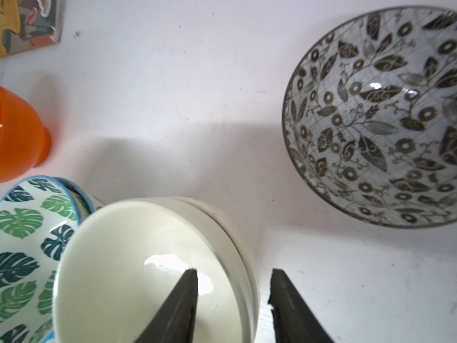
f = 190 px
sideways alignment to the floral bowl near (393, 107)	4.8 in to the right.
forward TCP travel left to the cream-white bowl near (130, 251)	1.0 in.
lateral correction for the cream-white bowl near (130, 251)	Left.
